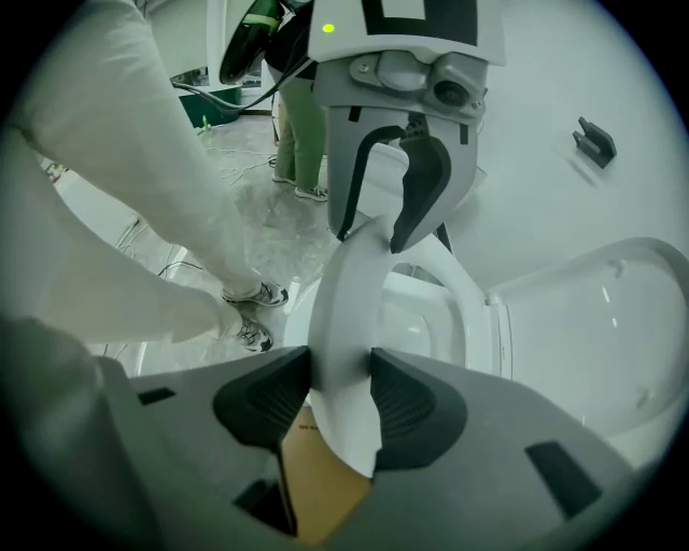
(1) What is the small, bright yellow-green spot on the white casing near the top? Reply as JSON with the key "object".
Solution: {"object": "indicator light"}
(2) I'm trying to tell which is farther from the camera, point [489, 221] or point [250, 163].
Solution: Point [250, 163]
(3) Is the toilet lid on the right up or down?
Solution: Swung open
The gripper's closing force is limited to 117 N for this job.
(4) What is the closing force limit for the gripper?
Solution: The closing force limit is 117 N.
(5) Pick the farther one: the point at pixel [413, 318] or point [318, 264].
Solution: Point [318, 264]
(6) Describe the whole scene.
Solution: A gripper's dark-padded fingers hold a curved white piece, and a second grey gripper reaches in from the top. Behind them is a white toilet beside a pale wall with a small dark bracket on it. On the left are the legs of people in light trousers and sneakers, with cables on the floor.
